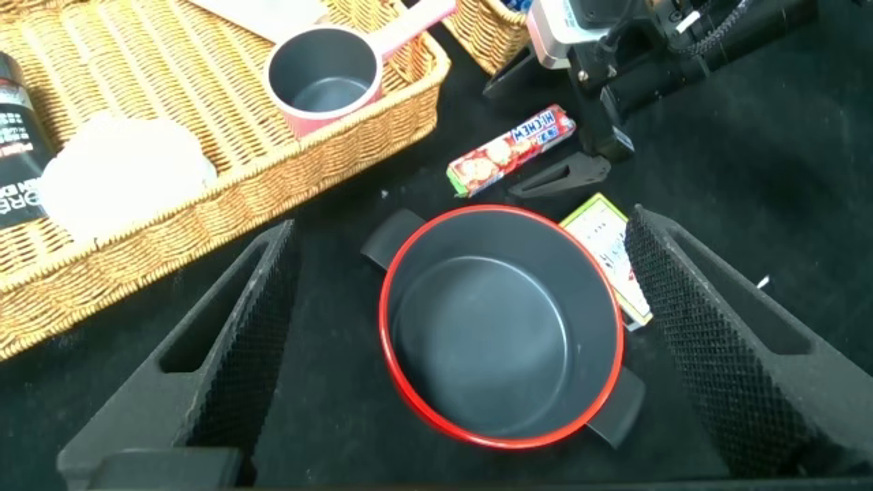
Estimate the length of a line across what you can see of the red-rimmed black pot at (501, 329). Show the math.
Real span: about 14.5 cm
Edges: (499, 207), (506, 448)
Span in pixels = sqrt((506 - 499)^2 + (448 - 207)^2) = 241 px
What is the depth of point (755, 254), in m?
0.376
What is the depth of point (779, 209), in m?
0.398
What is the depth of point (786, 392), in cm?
7.3
